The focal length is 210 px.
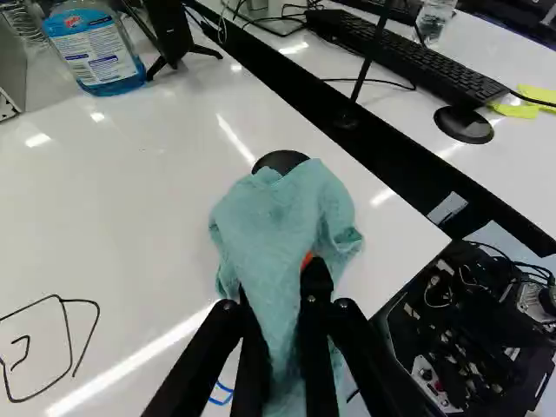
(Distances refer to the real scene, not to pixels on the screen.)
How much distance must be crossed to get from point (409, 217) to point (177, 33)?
0.431m

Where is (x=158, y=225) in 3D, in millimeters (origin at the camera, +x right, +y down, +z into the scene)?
(-147, 10, 238)

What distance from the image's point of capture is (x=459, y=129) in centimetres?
31.0

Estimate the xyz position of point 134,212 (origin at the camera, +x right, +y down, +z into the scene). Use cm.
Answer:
(-18.1, -0.5, 24.6)

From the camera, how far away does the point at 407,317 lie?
0.766 m

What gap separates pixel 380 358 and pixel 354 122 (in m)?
0.345

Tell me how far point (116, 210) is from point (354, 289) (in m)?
0.286

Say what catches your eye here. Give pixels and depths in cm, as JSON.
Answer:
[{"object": "black drawing", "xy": [64, 326], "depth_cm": 18.5}, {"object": "bench", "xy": [156, 191], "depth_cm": 26.1}, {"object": "green towel", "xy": [273, 209], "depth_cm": 15.3}]

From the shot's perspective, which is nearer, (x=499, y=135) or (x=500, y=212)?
(x=500, y=212)

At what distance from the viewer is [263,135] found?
31.3 centimetres

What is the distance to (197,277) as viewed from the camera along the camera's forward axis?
20.9 cm

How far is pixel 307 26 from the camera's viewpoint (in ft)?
1.576

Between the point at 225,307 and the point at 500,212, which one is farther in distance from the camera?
the point at 500,212

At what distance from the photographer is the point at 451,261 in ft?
2.647

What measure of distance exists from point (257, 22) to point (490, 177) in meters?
0.576

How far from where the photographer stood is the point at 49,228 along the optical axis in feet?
0.769

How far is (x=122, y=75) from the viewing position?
1.131 feet

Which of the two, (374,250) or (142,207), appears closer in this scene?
(374,250)
